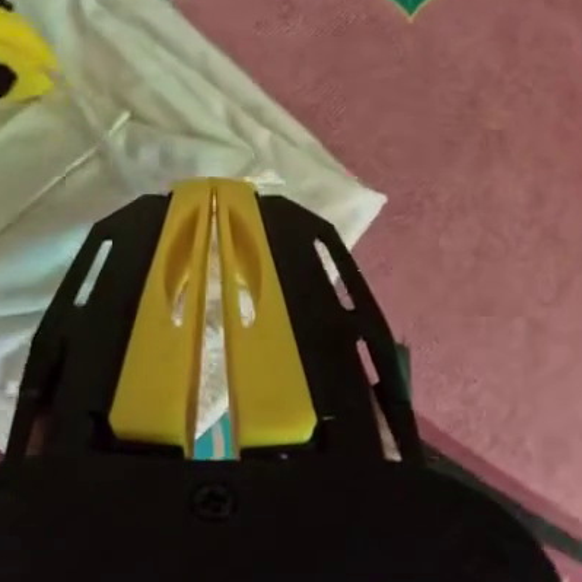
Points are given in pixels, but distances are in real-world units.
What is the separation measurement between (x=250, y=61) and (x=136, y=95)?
0.342ft

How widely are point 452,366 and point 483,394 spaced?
0.04 m

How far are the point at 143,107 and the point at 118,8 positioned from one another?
107 mm

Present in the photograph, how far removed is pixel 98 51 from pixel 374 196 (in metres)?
0.26

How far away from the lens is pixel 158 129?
0.28m

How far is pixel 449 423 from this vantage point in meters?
0.32

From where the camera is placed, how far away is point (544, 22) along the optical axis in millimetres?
360

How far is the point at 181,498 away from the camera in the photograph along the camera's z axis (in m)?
0.05

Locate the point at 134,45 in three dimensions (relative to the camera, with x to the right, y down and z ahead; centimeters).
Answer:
(-12.8, -20.3, 28.4)

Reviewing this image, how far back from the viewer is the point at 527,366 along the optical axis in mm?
331

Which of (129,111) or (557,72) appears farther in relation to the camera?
(557,72)

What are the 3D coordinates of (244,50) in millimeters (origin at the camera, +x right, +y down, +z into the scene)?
(-35, -207, 313)

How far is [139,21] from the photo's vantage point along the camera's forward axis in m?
0.28

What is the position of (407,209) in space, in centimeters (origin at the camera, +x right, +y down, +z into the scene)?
(9.6, -6.3, 32.8)

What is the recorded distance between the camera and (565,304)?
34.0 cm

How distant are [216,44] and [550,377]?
417 mm

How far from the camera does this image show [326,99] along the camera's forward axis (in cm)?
32.5

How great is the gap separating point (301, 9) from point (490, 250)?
0.28m

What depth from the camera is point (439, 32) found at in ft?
1.12
